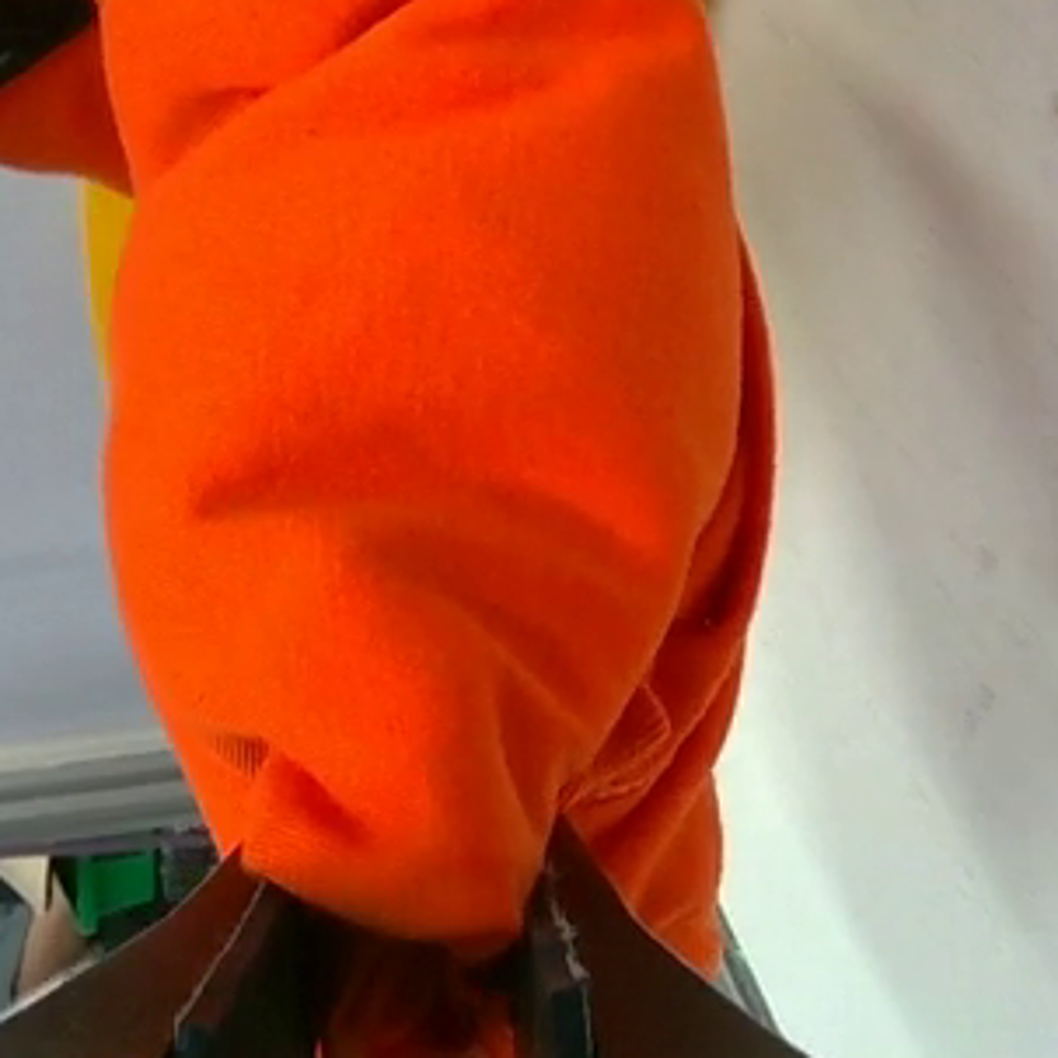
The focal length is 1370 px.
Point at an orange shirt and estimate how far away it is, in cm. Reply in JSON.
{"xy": [438, 459], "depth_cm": 12.7}
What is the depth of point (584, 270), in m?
0.13
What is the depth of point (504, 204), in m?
0.13
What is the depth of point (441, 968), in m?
0.14
